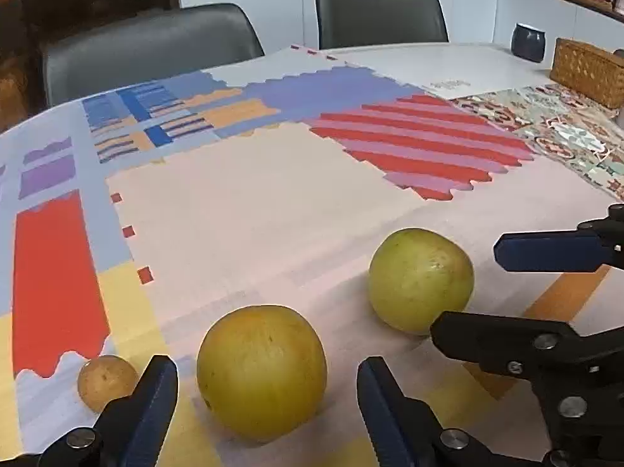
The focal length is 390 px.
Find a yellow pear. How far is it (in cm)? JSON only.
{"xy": [261, 370], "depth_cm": 12.3}
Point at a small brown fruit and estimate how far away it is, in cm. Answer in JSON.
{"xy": [106, 381], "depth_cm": 14.4}
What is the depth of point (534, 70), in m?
0.607
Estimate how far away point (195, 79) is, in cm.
51.5
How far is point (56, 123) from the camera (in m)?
0.445
